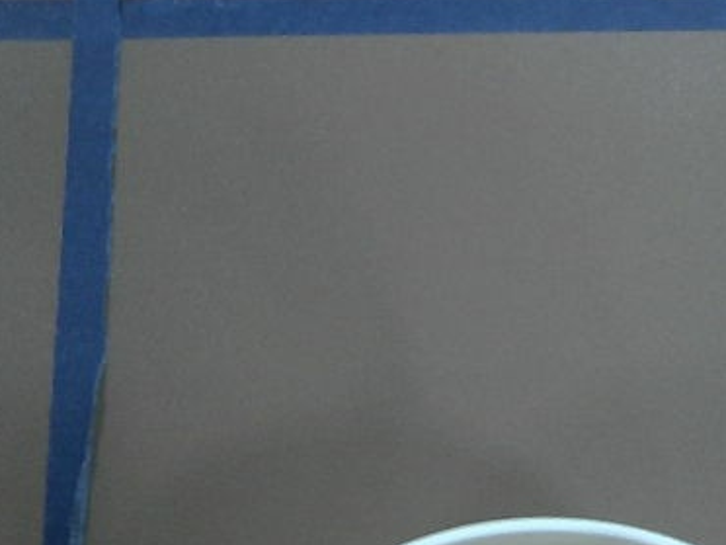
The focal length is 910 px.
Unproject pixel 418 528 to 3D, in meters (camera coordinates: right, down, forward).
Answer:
(0.011, 0.050, 0.176)

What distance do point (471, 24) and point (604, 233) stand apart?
0.057 metres

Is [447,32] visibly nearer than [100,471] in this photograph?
No

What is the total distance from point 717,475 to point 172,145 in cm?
13.2

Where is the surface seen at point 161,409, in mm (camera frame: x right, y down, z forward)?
(-39, 27, 183)

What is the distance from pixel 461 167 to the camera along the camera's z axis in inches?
7.72

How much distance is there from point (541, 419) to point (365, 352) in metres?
0.038

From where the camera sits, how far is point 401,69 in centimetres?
20.2

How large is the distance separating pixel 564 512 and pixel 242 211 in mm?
90

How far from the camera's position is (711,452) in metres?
0.179

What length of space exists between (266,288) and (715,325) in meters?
0.094

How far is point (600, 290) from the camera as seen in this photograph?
0.618 ft

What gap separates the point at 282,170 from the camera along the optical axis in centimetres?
19.6

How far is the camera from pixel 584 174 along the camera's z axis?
195 mm

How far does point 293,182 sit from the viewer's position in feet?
0.642

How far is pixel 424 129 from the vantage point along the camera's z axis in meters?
0.198

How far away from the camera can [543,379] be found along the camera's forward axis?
0.602ft

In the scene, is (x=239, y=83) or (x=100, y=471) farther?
(x=239, y=83)

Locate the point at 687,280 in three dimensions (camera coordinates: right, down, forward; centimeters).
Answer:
(6.9, 0.2, 18.9)

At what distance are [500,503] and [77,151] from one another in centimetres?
11.4
